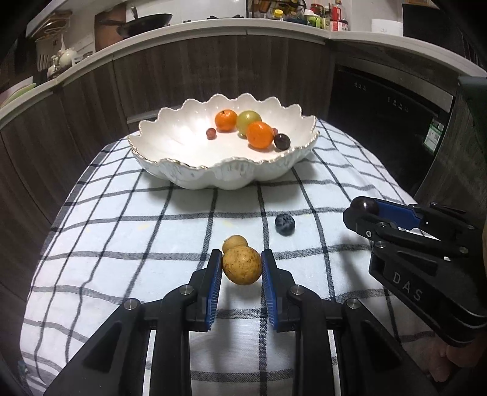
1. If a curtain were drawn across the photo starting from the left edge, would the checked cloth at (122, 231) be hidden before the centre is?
yes
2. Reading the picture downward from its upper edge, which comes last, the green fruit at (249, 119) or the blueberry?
the blueberry
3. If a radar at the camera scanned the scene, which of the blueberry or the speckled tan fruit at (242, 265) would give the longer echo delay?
the blueberry
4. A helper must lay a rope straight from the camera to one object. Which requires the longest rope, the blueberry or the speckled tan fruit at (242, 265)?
the blueberry
